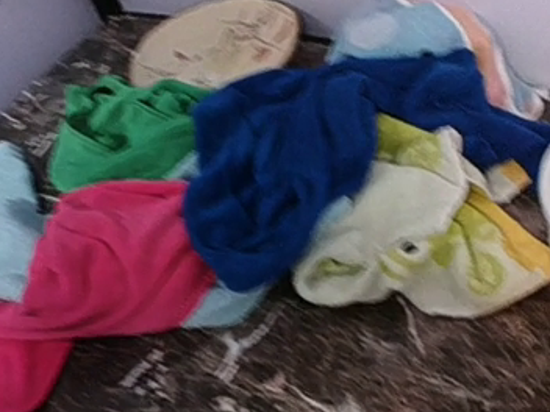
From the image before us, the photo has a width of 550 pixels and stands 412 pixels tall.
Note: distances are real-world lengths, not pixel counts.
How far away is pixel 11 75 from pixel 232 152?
438 mm

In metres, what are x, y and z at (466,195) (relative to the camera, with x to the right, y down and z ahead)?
(0.142, -0.007, 0.381)

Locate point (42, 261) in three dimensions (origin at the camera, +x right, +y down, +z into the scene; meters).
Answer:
(-0.160, 0.039, 0.346)

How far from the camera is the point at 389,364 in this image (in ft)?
1.091

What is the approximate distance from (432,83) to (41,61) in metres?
0.574

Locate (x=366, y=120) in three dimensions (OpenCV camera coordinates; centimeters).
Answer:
(6.7, -6.1, 38.2)

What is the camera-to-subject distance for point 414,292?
1.156 feet

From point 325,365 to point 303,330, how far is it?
0.031 m

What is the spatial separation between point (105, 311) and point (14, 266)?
108 mm

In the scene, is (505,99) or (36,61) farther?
(36,61)

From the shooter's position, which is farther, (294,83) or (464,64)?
(294,83)

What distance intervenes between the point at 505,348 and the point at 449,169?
0.425 feet

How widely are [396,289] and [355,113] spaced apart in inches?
4.97

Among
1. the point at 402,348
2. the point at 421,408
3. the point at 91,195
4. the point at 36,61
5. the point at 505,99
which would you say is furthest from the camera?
the point at 36,61

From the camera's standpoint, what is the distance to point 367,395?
0.322 m

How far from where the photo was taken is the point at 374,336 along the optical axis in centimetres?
34.7

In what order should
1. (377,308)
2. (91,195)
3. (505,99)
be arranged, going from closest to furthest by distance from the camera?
(377,308), (91,195), (505,99)

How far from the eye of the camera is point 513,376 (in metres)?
0.308

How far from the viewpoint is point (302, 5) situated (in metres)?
0.593

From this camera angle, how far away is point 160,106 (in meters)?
0.472

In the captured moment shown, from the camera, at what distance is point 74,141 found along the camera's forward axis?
45.7 cm

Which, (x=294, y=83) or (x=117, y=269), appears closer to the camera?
(x=117, y=269)

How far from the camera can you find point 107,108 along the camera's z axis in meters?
0.491
